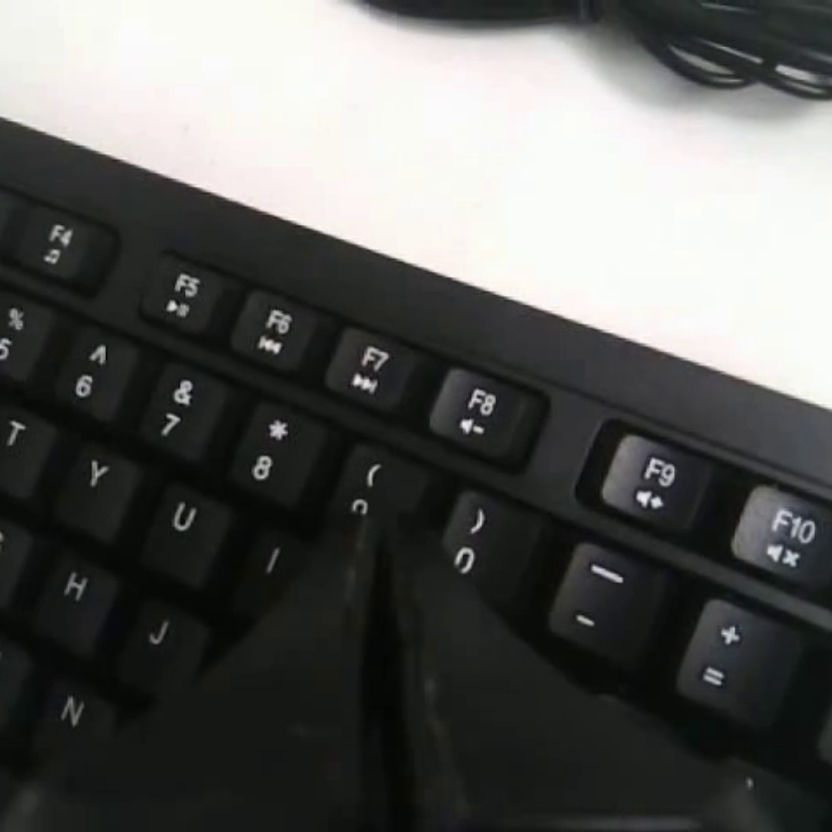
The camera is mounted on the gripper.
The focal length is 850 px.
[request] How far left/right must the TCP travel to sit in line with the keyboard at (6, 432)? In metres, please. Count right as positive.
[reply] -0.069
